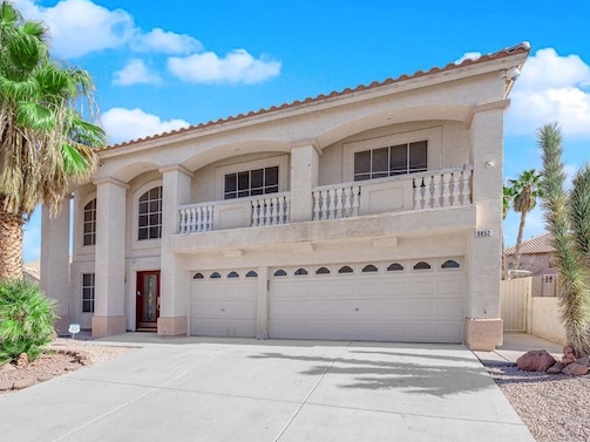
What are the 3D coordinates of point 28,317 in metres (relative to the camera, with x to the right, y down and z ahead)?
(-5.41, 1.95, 8.03)

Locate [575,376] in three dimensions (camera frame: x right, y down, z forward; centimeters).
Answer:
(468, 261, 703)

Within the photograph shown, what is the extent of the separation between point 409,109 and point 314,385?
698cm

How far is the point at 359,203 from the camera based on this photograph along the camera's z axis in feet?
35.3

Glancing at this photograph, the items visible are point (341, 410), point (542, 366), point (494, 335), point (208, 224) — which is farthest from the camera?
point (208, 224)

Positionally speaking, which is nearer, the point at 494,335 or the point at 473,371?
the point at 473,371

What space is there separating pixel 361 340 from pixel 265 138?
6.24m

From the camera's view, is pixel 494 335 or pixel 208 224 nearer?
pixel 494 335

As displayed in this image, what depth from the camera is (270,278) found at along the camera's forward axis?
12.3m

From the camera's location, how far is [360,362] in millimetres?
8224

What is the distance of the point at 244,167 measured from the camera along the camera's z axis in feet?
44.1

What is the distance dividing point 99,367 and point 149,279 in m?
6.23

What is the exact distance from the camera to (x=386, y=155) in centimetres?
1181

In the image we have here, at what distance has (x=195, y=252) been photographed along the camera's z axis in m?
12.8

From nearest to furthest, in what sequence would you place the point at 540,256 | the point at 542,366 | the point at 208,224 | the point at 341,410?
the point at 341,410 → the point at 542,366 → the point at 208,224 → the point at 540,256

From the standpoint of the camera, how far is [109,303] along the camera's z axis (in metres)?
13.4

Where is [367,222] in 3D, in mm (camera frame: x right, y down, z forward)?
(1819, 31, 10375)

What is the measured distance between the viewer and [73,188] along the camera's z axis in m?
15.3

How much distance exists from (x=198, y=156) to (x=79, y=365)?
683cm

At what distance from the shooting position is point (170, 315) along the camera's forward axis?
40.6 ft

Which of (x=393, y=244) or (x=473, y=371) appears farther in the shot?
(x=393, y=244)

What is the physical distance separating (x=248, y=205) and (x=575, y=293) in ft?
26.4

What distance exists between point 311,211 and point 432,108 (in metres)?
3.95
